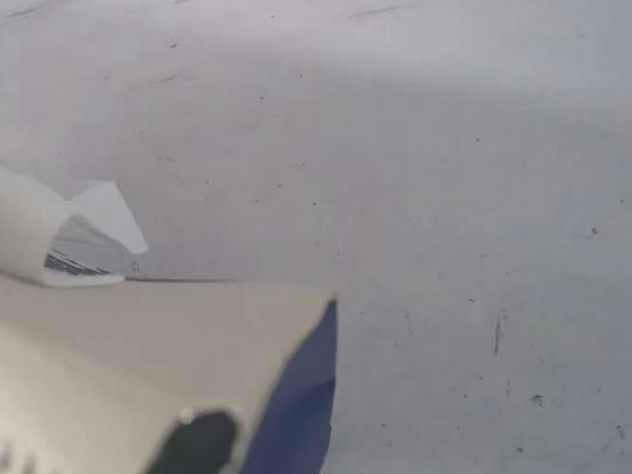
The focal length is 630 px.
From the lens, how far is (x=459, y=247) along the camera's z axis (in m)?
0.334

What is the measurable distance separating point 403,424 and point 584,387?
0.230 feet

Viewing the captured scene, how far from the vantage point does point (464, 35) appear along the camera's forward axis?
1.268 ft

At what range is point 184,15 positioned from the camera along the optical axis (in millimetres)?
401

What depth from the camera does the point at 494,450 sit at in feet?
0.966

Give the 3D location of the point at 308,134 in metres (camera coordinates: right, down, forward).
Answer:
(-0.008, -0.050, 0.363)

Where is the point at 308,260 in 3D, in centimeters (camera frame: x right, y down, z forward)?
(-0.6, 1.2, 33.3)

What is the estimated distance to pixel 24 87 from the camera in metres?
0.383

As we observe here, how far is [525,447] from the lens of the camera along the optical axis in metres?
0.295

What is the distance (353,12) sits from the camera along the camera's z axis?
0.396 metres

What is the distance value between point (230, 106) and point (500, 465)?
0.215m

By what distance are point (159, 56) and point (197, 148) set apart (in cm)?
6.9

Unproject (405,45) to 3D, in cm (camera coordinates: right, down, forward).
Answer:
(3.9, -9.2, 38.5)

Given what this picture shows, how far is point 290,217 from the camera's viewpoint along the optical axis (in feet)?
1.122

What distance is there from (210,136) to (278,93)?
0.139 feet

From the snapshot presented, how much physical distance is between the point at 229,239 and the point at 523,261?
131 millimetres

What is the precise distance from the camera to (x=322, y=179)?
0.351 meters

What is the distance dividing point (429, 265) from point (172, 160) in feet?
0.467
